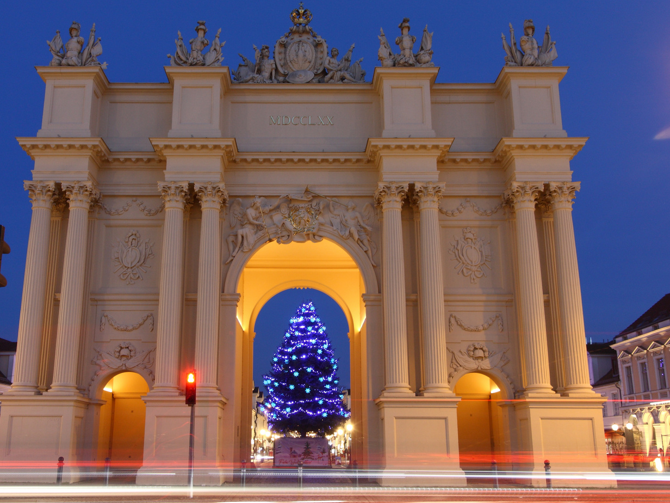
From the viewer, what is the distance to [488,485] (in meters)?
23.3

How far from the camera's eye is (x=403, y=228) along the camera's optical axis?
2748 cm

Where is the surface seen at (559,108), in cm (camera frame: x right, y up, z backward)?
(927, 593, -2840)

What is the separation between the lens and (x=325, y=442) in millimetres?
33949

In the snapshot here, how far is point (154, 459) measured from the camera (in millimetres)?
22861

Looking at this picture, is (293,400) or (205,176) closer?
(205,176)

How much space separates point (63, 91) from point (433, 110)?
50.3 feet

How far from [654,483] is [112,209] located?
23.4 meters

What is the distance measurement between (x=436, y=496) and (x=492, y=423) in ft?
34.2

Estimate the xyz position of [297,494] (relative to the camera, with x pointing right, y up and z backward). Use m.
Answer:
(-1.03, -6.71, -18.36)

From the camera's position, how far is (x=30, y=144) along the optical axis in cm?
2579

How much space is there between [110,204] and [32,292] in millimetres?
4826

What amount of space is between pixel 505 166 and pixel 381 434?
12.0m

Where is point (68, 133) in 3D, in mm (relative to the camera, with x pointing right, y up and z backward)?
(-10617, 4700, -26291)

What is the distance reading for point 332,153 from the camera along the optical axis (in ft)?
88.5

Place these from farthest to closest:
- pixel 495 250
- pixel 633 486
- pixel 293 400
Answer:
1. pixel 293 400
2. pixel 495 250
3. pixel 633 486

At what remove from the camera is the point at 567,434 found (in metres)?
24.3

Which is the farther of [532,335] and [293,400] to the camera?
[293,400]

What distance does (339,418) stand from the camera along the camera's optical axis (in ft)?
144

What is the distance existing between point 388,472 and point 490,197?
474 inches

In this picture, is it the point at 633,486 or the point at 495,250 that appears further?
the point at 495,250

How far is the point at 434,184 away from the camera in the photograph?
26435 millimetres

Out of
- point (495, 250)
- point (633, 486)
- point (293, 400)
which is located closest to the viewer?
point (633, 486)
